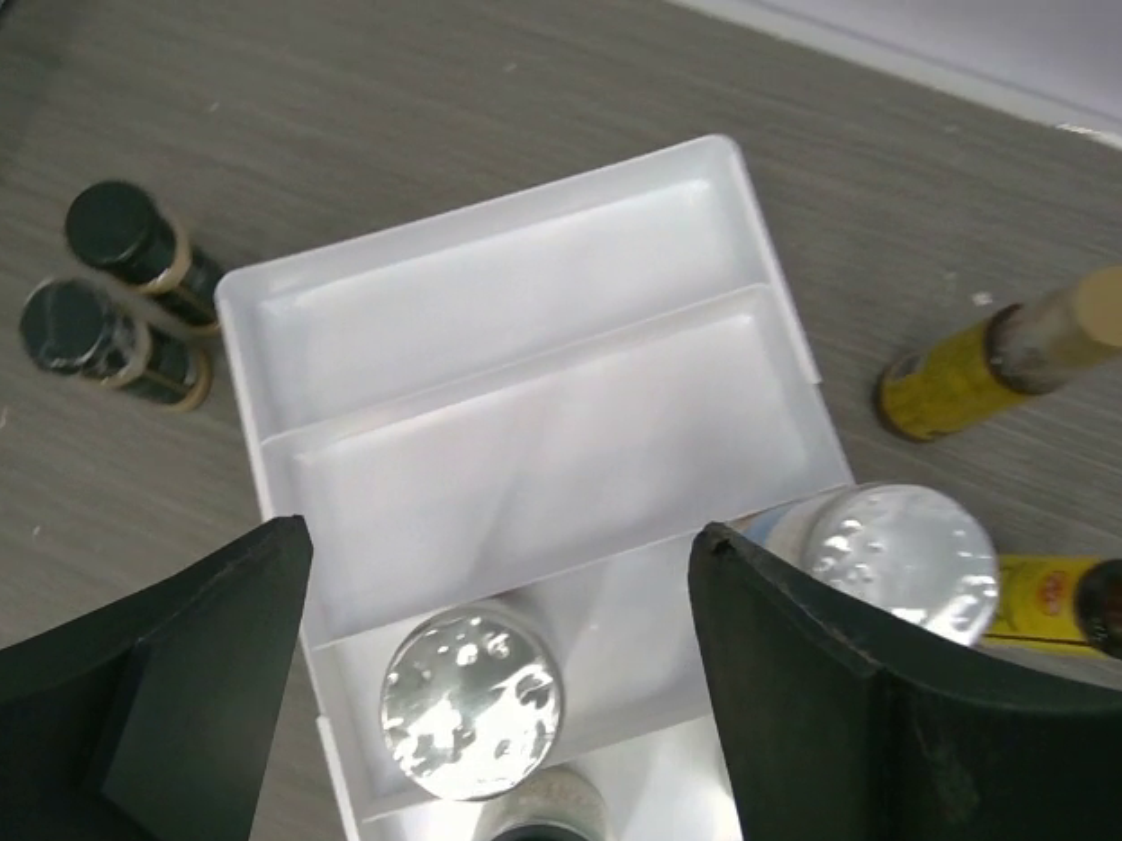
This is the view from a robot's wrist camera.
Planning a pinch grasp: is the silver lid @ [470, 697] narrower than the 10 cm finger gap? yes
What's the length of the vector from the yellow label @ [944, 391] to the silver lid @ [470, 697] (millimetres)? My estimate is 238 mm.
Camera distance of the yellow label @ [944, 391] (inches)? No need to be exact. That's 13 in.
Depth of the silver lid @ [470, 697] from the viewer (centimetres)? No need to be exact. 24 cm, roughly.
